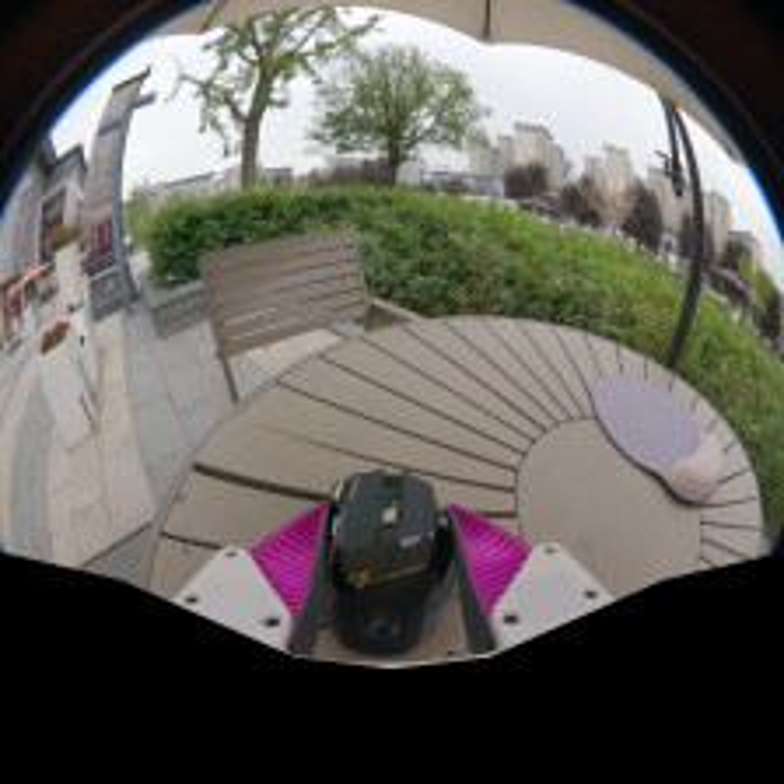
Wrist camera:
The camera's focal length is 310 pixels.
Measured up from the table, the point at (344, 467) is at 0.0 in.
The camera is 7.7 in above the table.
